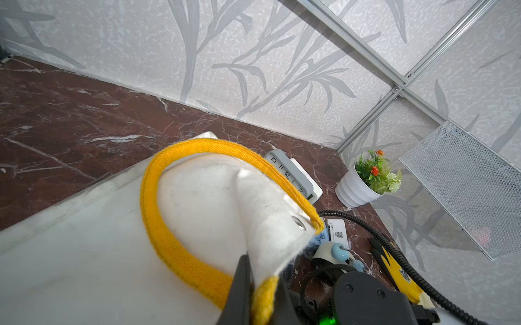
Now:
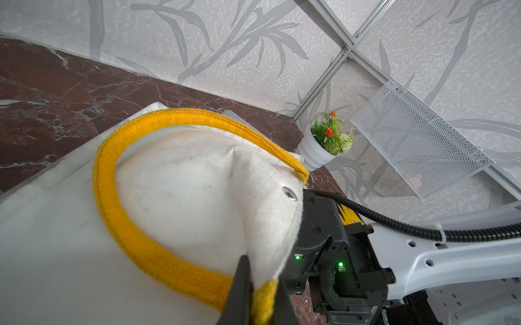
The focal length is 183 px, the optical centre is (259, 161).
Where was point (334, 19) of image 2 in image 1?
[383, 63]
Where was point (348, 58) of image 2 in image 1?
[398, 97]
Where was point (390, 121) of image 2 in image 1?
[447, 164]
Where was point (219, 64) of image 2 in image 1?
[272, 103]
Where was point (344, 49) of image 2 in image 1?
[395, 88]
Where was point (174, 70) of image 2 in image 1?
[236, 109]
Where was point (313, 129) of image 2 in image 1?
[357, 165]
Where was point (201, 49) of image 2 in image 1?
[258, 93]
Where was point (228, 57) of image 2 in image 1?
[280, 98]
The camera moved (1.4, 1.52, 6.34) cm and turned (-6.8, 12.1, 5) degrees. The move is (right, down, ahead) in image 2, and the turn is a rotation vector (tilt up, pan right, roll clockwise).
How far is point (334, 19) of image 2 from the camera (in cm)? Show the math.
Same point in image 1: (383, 63)
Lens distortion: small, but non-square pixels can throw off triangulation
Depth ~ 64.0 cm
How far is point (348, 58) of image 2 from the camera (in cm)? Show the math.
Same point in image 1: (398, 97)
Lens distortion: small, but non-square pixels can throw off triangulation
Depth ~ 80.7 cm
